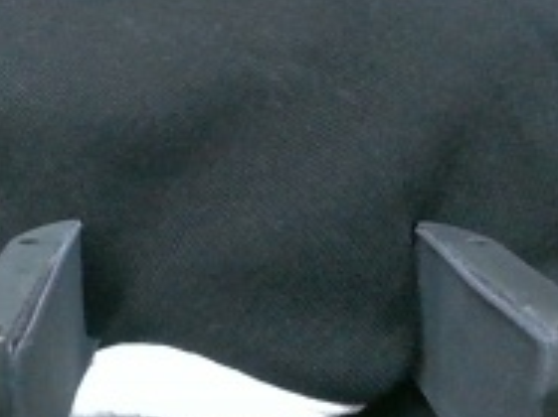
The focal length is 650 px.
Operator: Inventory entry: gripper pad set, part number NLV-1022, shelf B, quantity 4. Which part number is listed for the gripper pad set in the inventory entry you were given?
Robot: NLV-1022
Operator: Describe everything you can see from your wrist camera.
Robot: Dark, nearly black woven fabric with soft folds fills most of the view. Two grey gripper fingers stick in from the lower left and lower right edges. Between them at the bottom is a bright white area with a curved upper edge.
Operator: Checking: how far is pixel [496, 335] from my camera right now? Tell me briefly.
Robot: The distance from the camera to pixel [496, 335] is 8.5 cm.
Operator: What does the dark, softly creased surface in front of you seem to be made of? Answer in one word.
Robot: Fabric
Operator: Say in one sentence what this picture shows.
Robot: The picture shows a close view of dark fabric with your two grey gripper fingers on either side and a bright white patch at the bottom.
